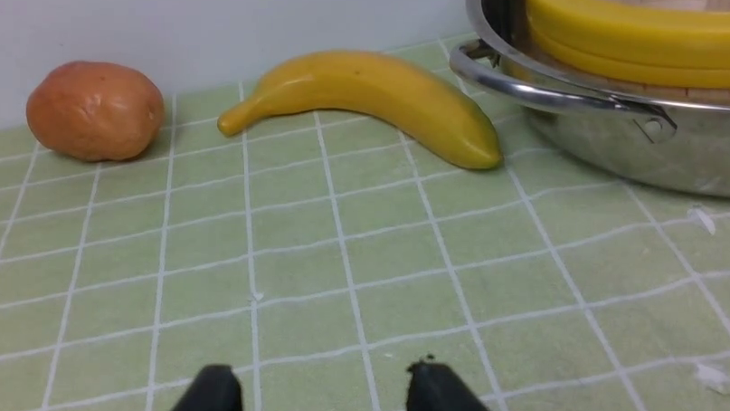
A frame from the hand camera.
Question: Which object lies further away from the lens, pixel (77, 193) or pixel (401, 394)?
Answer: pixel (77, 193)

Question: How far from the camera would you say pixel (552, 208) is, in centimeters? Just the number.
Answer: 41.5

Question: Which is the more faraway one, pixel (26, 344) or pixel (444, 175)?
Answer: pixel (444, 175)

Question: From where this photo was taken, how far away is pixel (382, 389), in centimeters? Just the number.
Answer: 33.2

Question: Estimate how far from the lens pixel (630, 43) is. (Unit: centimeters) Just the number.
Answer: 36.9

Question: Find the distance between pixel (382, 389) and pixel (552, 208). (Unit: centimeters) Just the number.
Answer: 14.1

Question: What's the length of the vector from pixel (77, 193) to pixel (26, 344), in centimeters? Just the number.
Answer: 13.4

